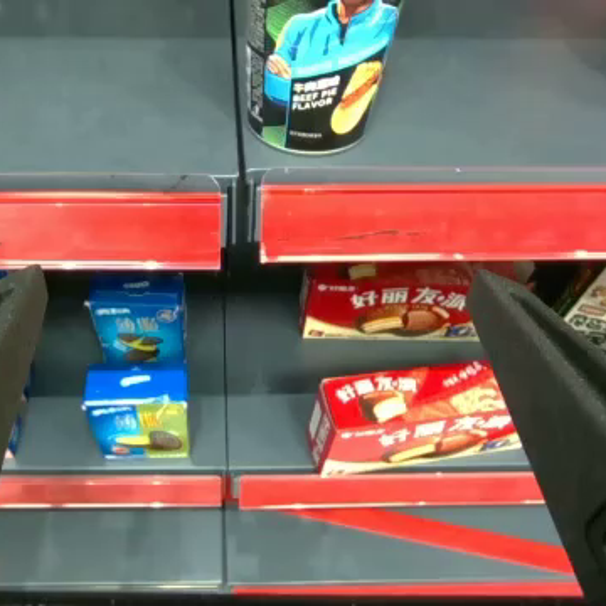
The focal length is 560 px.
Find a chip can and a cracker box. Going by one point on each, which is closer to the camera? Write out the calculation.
Chip can: pixel (318, 41), depth ≈ 24.8 cm
Cracker box: pixel (419, 414), depth ≈ 52.3 cm
Depths: 24.8 < 52.3
Closer: chip can
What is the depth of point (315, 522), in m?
0.815
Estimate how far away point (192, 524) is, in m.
0.822
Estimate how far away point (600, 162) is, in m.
0.291
